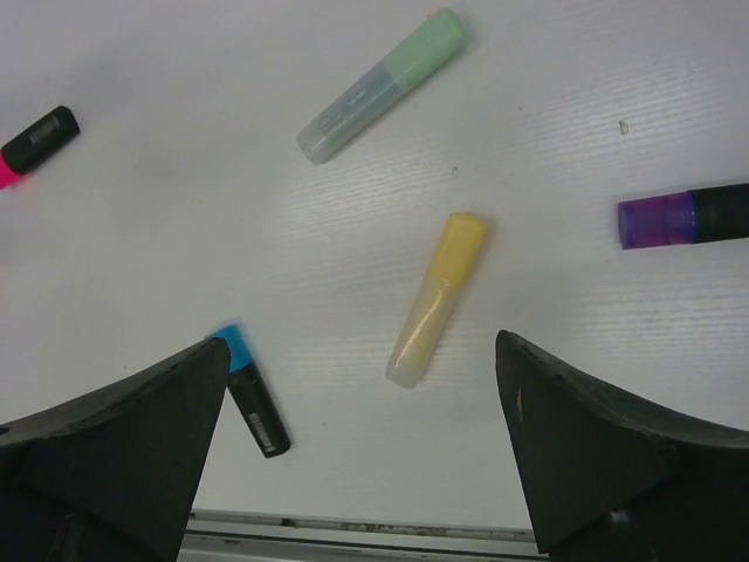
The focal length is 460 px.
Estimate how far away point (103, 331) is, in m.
0.39
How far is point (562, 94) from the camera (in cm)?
25.0
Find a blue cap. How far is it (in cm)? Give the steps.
Location: (240, 357)
Edges: (223, 329), (242, 367)
Span in pixels = √((242 − 223)² + (367 − 329)²) = 42 px
Real span ≈ 3.2 cm
Distance from the camera = focal length × real span / span in pixels = 460 × 3.2 / 42 = 35.0 cm
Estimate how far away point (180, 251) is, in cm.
35.1
